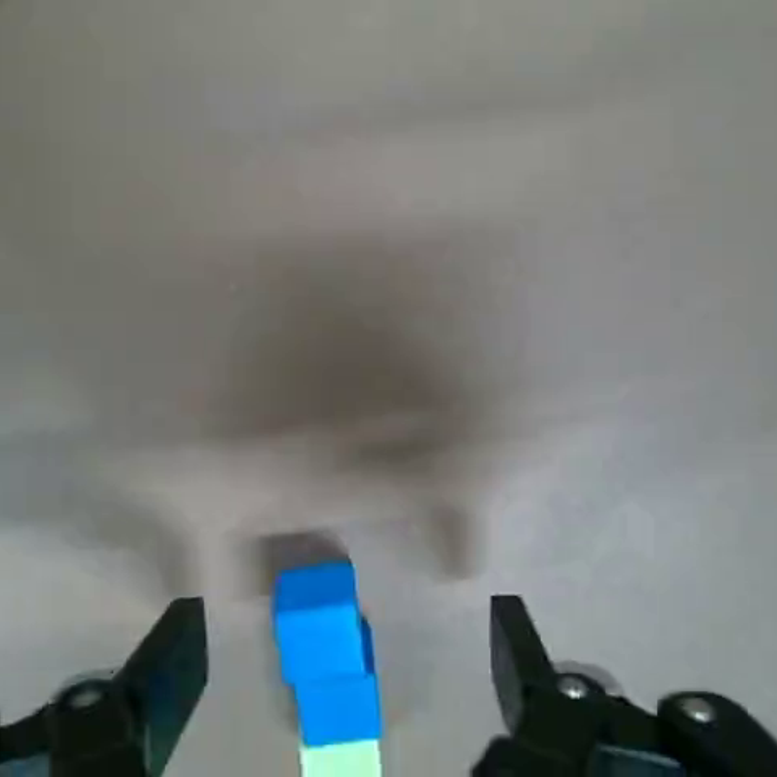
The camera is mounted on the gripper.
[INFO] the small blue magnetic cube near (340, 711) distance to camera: 144 mm
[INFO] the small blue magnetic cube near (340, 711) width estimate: 19 mm
